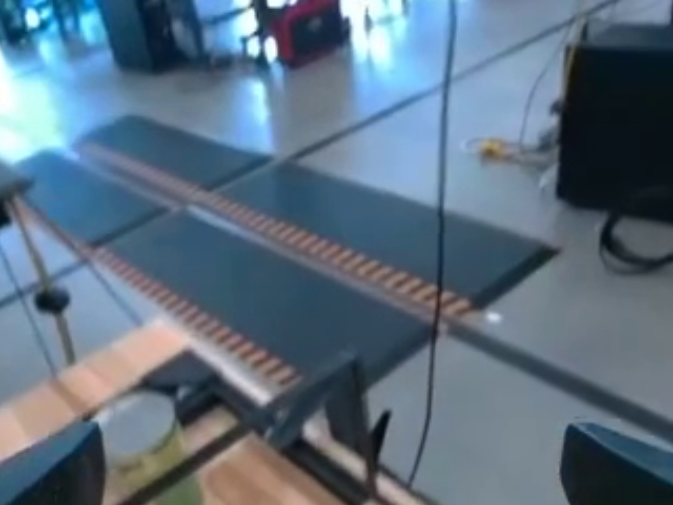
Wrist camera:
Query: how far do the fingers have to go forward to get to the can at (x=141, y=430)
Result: Around 36.1 centimeters.
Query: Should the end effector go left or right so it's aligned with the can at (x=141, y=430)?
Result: Left.
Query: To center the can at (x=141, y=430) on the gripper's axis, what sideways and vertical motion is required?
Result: Left by 11.5 centimeters, down by 19.6 centimeters.
